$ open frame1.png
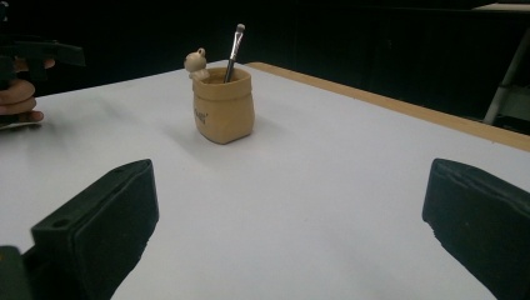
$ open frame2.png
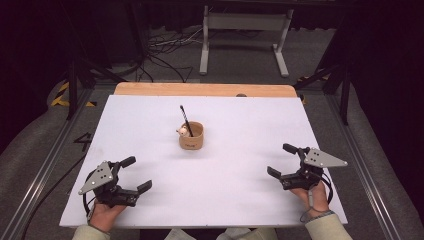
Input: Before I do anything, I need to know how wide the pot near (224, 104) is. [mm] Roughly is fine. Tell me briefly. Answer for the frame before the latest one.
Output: The pot near (224, 104): about 72 mm.
